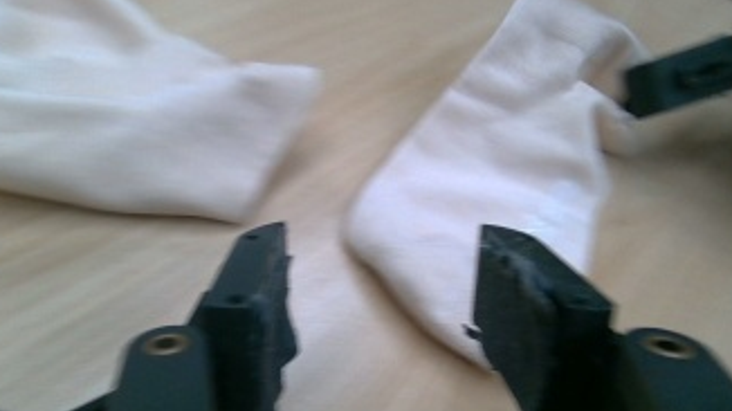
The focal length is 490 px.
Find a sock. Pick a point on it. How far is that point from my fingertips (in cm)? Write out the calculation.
Where the fingertips would meet: at (376, 288), depth ≈ 11.4 cm
Sock: at (495, 162), depth ≈ 20.2 cm
Forward = object depth − fingertip depth = 20.2 − 11.4 = 8.8 cm
Right of the fingertips ≈ 5.7 cm
Down from the fingertips ≈ -4.6 cm
Straight-line distance = √(forward² + right² + down²) = √(8.8² + 5.7² + (-4.6)²) = 11.4 cm
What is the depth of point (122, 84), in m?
0.174
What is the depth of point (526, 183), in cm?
20.1
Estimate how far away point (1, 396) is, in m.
0.117
